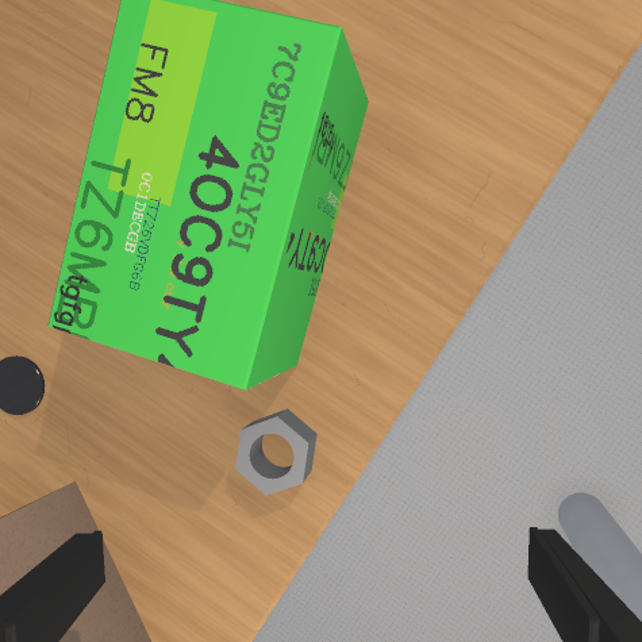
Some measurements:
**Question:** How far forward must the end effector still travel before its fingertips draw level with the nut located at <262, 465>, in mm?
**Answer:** 65

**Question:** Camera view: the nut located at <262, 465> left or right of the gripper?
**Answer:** left

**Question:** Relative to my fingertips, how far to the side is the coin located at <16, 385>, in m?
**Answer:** left: 0.130

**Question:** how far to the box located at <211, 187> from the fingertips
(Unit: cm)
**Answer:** 10.1

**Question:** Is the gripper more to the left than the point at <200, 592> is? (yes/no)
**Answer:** no

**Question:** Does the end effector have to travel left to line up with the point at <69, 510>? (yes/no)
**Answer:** yes

